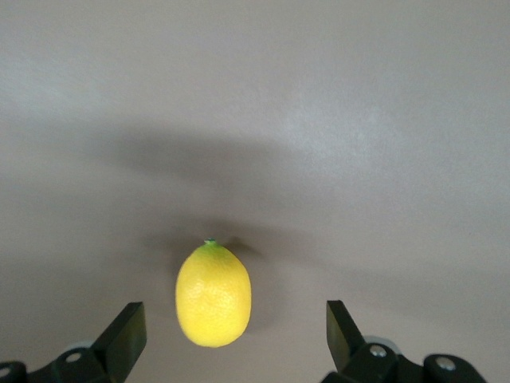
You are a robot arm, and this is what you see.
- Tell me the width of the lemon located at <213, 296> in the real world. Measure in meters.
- The estimated width of the lemon located at <213, 296> is 0.055 meters.
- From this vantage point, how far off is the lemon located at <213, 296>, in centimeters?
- The lemon located at <213, 296> has a depth from the camera of 20.4 centimeters.
